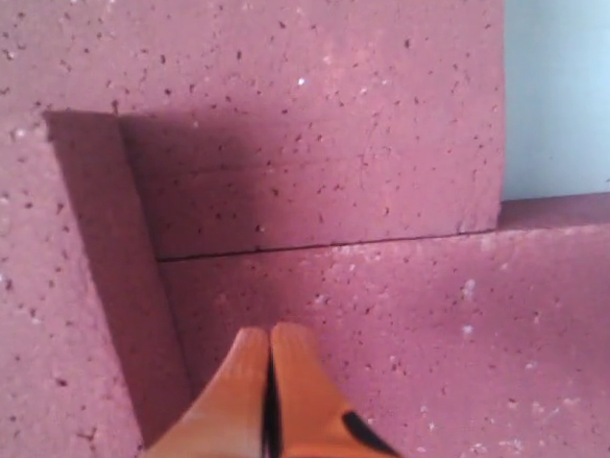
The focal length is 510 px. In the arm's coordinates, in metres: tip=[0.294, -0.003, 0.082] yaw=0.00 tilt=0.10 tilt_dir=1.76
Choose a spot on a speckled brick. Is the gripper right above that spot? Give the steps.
Speckled brick: pixel (52, 291)
Where the gripper would land: (273, 285)
Offset right in the picture ≈ -0.049 m
Offset up in the picture ≈ 0.018 m
Picture right, in the arm's axes = (cos(yaw), sin(yaw)) = (cos(0.00), sin(0.00)) = (1.000, 0.000)
Picture up, in the arm's axes = (-sin(yaw), cos(yaw)) = (0.000, 1.000)
Move = offset right × picture right + offset up × picture up = -0.049 × (1.000, 0.000) + 0.018 × (0.000, 1.000) = (-0.049, 0.018) m
New position = tip + move = (0.294, -0.003) + (-0.049, 0.018) = (0.245, 0.015) m
Length of the move = √((-0.049)² + 0.018²) = 0.052 m
Lined up (within 0.02 m)? 0.052 ≥ 0.02, so no
